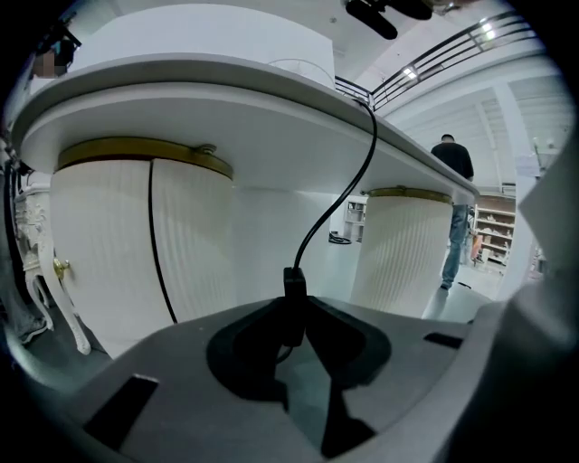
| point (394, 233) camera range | 11.8 inches |
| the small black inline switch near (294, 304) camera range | 3.9 inches |
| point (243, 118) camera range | 3.6 inches |
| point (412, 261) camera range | 10.7 inches |
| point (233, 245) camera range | 22.9 inches |
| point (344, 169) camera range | 8.7 inches |
